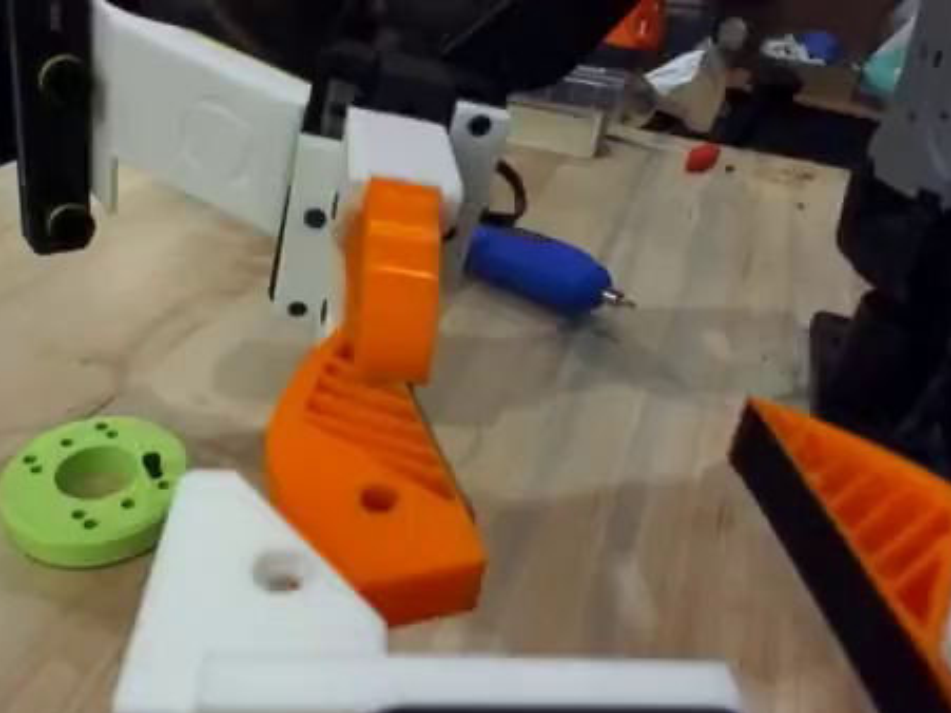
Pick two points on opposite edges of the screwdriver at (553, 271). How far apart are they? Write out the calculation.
Real span: about 4.6 cm
Endpoints: (540, 303), (565, 242)
Span in the image = sqrt((565 - 540)^2 + (303 - 242)^2) = 66 px
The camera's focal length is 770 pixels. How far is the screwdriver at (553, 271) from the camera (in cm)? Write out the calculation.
Depth = focal length * real span / span in the image = 770 * 4.6 / 66 = 53.7 cm
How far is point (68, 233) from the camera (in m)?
0.34
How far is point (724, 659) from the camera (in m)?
0.33
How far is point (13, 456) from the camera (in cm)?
40.3
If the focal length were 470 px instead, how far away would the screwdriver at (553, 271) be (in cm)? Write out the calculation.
Depth = focal length * real span / span in the image = 470 * 4.6 / 66 = 32.8 cm
